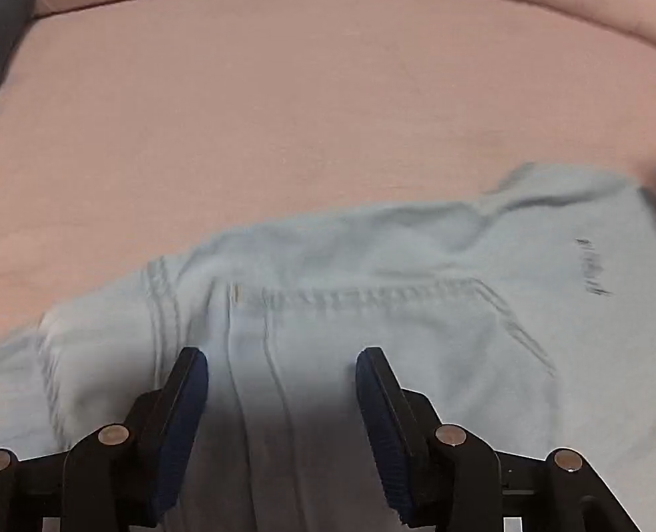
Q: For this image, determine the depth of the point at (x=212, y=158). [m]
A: About 0.20 meters.
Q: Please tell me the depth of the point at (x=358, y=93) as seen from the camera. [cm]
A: Around 25 centimeters.
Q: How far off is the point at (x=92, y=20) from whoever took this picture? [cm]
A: It's roughly 31 centimeters from the lens.
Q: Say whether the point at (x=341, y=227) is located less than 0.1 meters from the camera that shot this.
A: No.
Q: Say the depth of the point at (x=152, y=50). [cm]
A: Roughly 27 centimeters.
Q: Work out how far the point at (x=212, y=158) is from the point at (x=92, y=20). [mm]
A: It comes to 278 millimeters.
